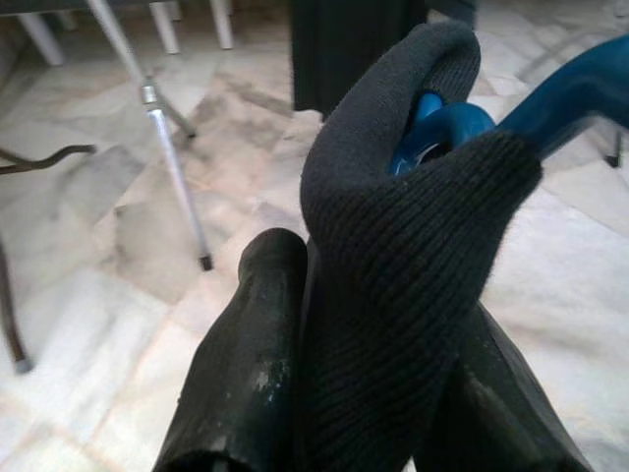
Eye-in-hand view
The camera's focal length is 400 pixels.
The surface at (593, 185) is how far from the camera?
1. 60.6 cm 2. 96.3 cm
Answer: 2
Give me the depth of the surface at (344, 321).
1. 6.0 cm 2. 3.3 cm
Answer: 1
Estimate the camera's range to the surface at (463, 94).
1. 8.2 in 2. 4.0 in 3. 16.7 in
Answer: 2
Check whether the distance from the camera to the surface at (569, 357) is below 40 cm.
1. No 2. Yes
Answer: 1
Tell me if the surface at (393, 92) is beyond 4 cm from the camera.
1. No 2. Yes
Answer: 2
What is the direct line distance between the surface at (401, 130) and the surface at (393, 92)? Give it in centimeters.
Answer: 0.9 cm.
